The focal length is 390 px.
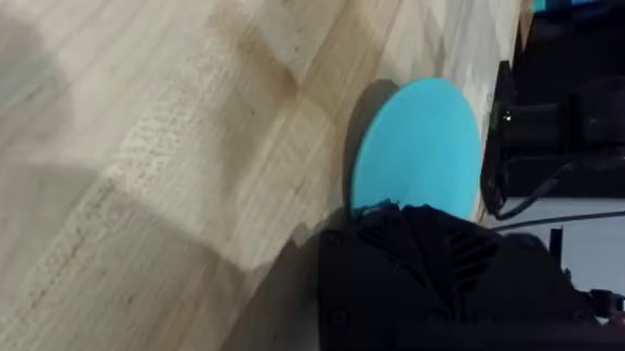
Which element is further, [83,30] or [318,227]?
[318,227]

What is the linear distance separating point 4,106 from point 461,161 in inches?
7.86

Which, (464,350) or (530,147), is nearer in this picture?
(464,350)

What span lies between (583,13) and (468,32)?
7.019 feet

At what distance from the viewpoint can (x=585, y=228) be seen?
192.6 cm

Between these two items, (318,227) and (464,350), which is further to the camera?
(318,227)

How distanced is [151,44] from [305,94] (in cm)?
7.1

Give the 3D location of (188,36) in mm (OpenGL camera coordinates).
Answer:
(-37, 41, -117)

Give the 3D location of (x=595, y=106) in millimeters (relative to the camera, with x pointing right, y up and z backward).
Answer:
(283, 69, -398)

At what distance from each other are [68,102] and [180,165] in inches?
1.30

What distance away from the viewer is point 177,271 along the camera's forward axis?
11.3cm

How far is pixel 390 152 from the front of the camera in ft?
0.64

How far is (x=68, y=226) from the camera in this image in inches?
3.51

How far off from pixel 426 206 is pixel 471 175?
6.0 centimetres

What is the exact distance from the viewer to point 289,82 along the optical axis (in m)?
0.16

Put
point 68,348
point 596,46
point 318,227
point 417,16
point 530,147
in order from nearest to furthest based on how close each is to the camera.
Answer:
point 68,348 < point 318,227 < point 417,16 < point 530,147 < point 596,46

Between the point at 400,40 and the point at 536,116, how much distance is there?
0.923 feet

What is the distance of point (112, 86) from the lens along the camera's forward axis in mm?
98

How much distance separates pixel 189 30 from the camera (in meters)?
0.12

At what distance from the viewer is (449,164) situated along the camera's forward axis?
0.21 meters

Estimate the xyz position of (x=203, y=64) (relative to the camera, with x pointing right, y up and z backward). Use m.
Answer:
(-0.033, 0.034, -0.122)

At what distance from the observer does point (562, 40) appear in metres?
2.04

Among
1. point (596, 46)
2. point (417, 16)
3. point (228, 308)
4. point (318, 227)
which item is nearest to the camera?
point (228, 308)
